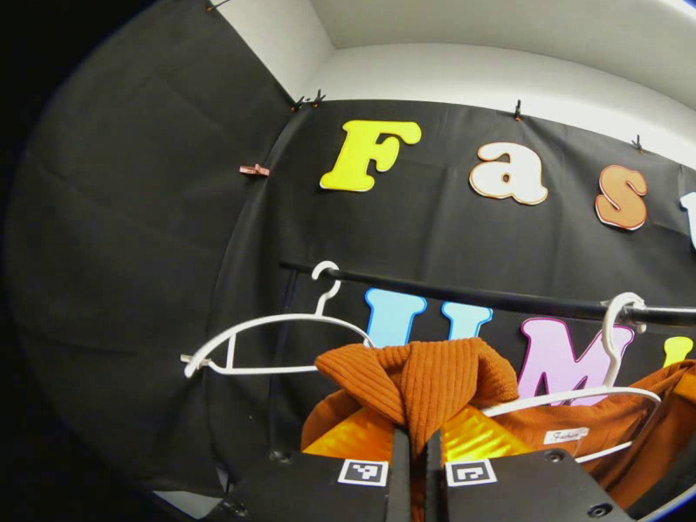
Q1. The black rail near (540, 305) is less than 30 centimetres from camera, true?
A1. Yes

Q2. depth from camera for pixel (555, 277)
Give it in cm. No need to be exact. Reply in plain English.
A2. It's 57 centimetres away.

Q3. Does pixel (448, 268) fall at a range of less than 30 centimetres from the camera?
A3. No

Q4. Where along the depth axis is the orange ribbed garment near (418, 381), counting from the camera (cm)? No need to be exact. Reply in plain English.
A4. It's roughly 11 centimetres from the lens.

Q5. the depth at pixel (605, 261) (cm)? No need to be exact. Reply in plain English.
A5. The depth is 51 centimetres.

